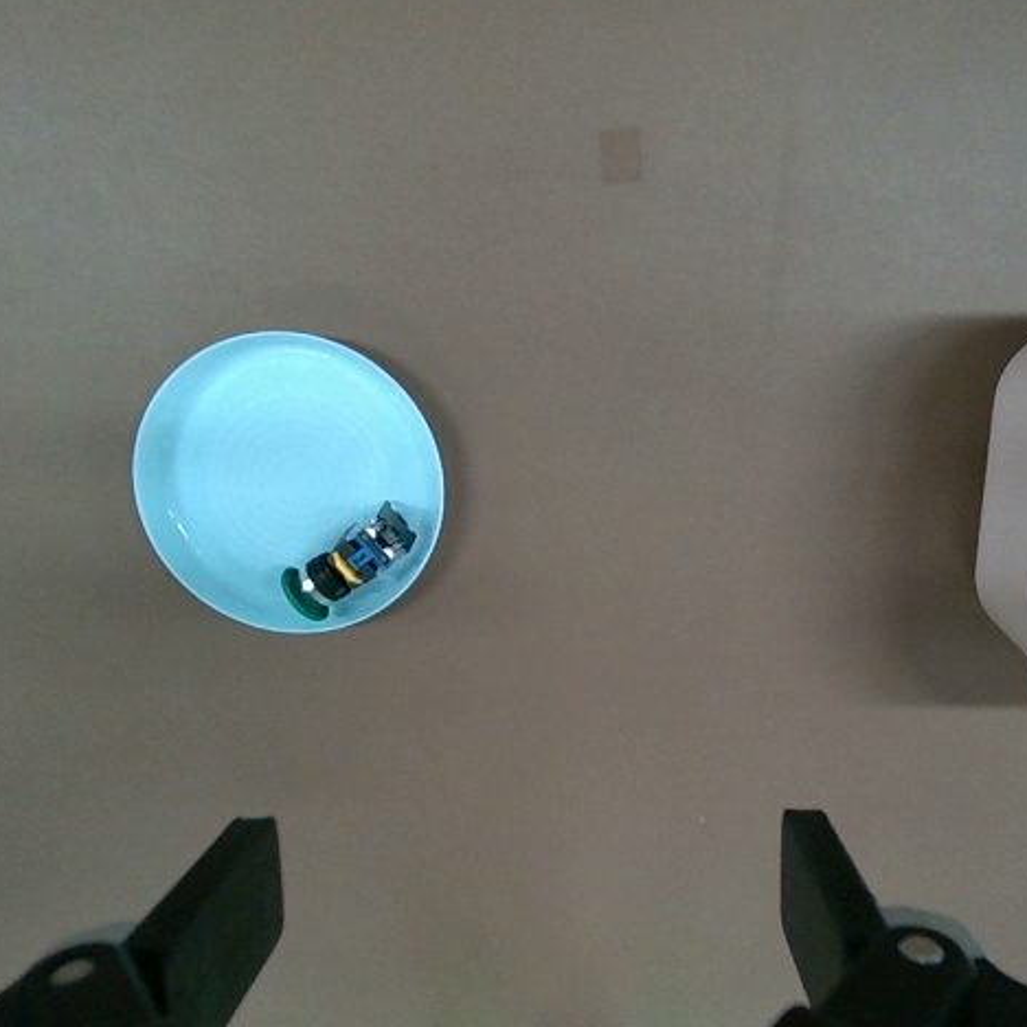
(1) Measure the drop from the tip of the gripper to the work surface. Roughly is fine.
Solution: About 37 cm.
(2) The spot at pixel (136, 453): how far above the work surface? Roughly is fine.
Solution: About 2 cm.
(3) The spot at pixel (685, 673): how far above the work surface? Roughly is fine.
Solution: About 0 cm.
